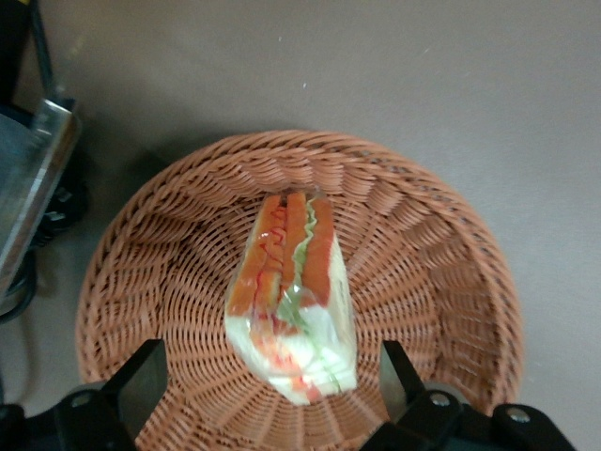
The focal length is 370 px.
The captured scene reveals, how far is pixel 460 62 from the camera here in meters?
0.255

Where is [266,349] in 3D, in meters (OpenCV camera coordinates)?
(-0.017, 0.054, 0.164)

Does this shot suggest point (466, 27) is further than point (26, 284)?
No

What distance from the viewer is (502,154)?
264 mm

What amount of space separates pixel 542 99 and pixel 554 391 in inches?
9.00

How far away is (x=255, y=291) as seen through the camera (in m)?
0.165

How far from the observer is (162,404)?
28.3 cm

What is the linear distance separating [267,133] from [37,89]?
7.51 inches

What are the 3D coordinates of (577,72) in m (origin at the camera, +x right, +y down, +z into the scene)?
(0.191, -0.110, 0.254)

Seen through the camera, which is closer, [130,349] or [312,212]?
[312,212]

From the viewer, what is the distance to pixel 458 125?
10.32 inches

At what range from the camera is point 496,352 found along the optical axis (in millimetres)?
232

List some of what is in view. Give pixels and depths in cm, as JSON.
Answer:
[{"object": "basket", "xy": [423, 244], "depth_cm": 25.4}]

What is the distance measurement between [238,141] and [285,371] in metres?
0.132

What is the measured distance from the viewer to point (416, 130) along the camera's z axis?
264 mm

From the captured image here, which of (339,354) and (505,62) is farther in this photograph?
(505,62)

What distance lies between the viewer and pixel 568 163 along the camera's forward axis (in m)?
0.264

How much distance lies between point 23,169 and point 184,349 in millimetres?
166
